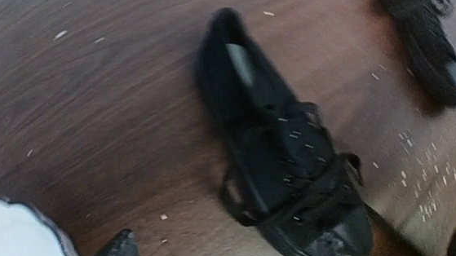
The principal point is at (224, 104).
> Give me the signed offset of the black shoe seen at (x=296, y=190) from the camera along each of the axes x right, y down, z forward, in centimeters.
(5.6, 6.7, 20.3)
